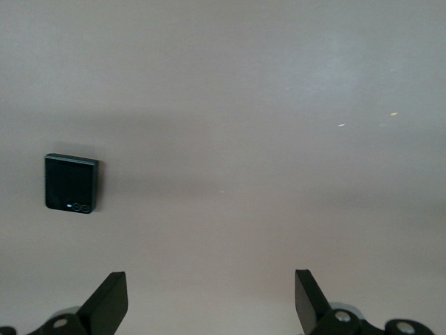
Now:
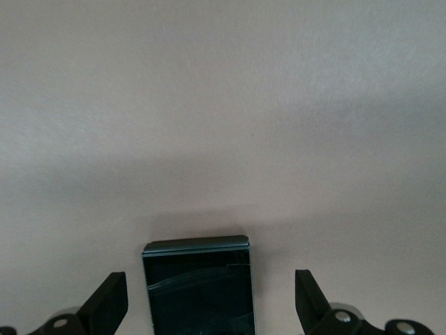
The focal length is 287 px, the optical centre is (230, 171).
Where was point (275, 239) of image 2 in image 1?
[111, 162]
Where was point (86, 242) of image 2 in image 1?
[21, 142]
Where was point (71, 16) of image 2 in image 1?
[30, 37]
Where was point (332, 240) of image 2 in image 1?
[138, 169]
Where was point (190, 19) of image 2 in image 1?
[86, 53]
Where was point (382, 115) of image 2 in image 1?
[167, 117]
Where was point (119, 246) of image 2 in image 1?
[37, 147]
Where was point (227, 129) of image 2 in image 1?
[96, 106]
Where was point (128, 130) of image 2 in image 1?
[50, 95]
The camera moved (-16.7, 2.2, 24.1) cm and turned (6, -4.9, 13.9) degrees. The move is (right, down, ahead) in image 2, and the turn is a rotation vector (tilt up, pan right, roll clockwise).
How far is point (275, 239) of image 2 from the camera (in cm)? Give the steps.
Match in image 1: (111, 162)
Lens distortion: small
With the camera's turn undone = (111, 162) rotated by (-6, 4.9, -13.9) degrees = (143, 217)
Shift in x = 143 - 275 = -132 px
Pixels from centre = 143 - 230 = -87 px
Depth = (focal length * move right - pixels from centre * move ahead) / shift = (287 * (-16.7) - (-87) * 24.1) / (-132) = (-4792.9 - (-2096.7)) / (-132) = -2696.2 / (-132) = 20.4 cm
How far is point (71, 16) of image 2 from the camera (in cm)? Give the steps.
Match in image 1: (30, 37)
Lens distortion: small
With the camera's turn undone = (30, 37) rotated by (-6, 4.9, -13.9) degrees = (50, 122)
Shift in y = 122 - 16 = 106 px
Pixels from centre = 122 - 171 = -49 px
Depth = (focal length * move down - pixels from centre * move ahead) / shift = (287 * 2.2 - (-49) * 24.1) / 106 = (631.4 - (-1180.9)) / 106 = 1812.3 / 106 = 17.1 cm
